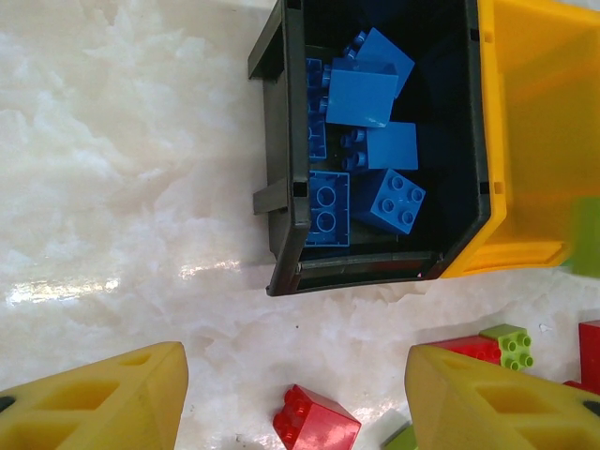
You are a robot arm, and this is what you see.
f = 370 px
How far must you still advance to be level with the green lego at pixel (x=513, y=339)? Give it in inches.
~5.9in
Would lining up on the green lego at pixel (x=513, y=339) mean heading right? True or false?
true
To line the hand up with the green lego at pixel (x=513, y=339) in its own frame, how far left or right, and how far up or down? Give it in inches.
right 6.7in and down 5.2in
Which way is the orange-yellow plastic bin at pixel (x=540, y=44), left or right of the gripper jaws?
right
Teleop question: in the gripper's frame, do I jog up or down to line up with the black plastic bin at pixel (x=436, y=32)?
up
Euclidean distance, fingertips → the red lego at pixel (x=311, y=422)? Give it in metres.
~0.149m
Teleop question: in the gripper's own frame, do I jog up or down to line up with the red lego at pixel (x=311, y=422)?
down
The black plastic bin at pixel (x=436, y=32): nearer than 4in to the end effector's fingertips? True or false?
false
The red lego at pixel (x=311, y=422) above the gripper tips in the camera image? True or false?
false
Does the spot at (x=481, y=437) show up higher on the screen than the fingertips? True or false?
false
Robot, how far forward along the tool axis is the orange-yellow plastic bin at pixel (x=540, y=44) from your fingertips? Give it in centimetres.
~23.0cm
